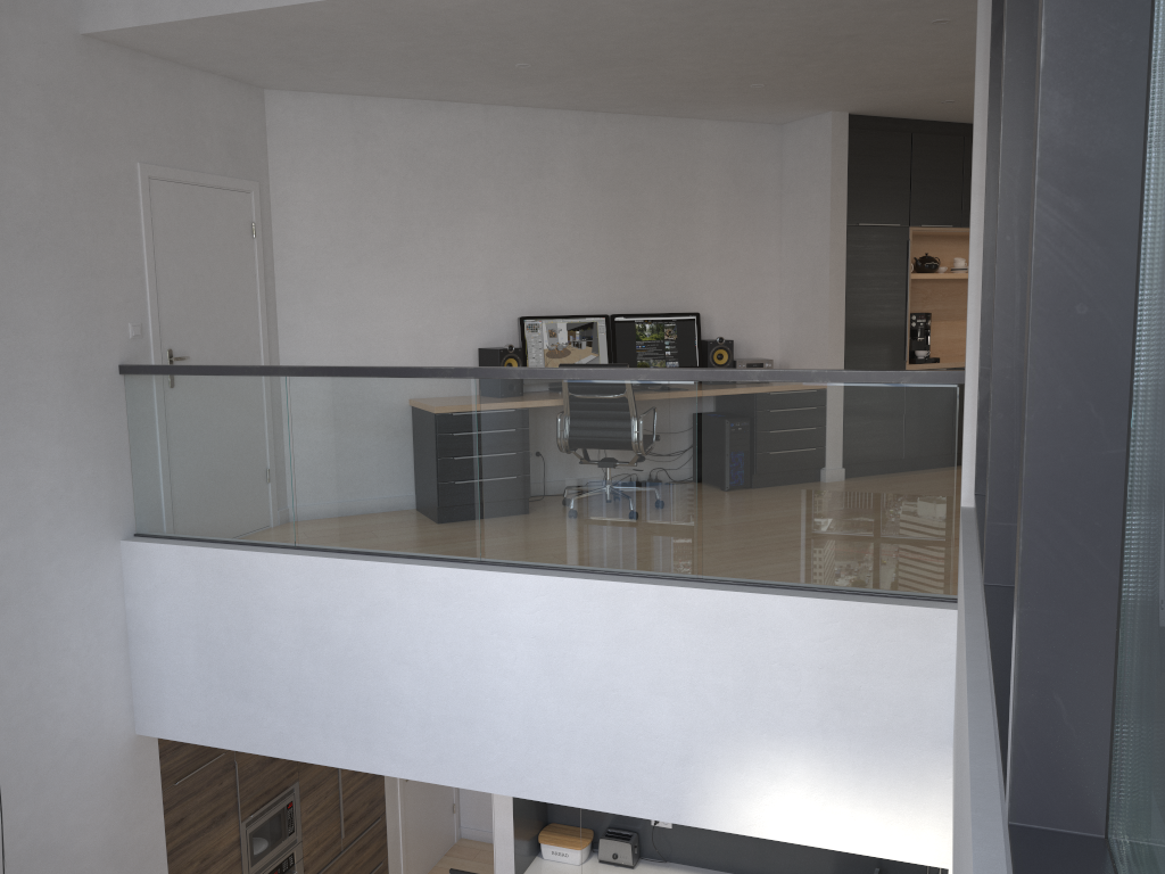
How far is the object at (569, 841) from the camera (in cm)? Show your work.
Opposite edges: (538, 838), (591, 846)
Real size ≈ 38.5 cm
Size in the image = √((591 - 538)² + (846 - 838)²) = 54 px
Focal length ≈ 1010 px
Depth = focal length × real size / size in the image = 1010 × 38.5 / 54 = 720.1 cm
